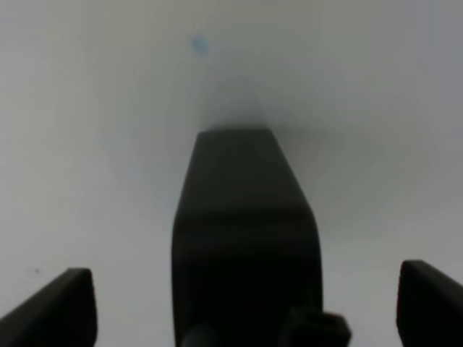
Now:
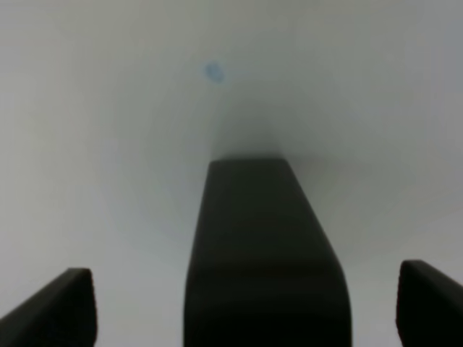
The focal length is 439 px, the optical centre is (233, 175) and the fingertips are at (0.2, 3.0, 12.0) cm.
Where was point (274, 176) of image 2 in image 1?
[259, 144]
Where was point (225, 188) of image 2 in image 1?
[210, 156]
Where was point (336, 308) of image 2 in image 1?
[305, 247]
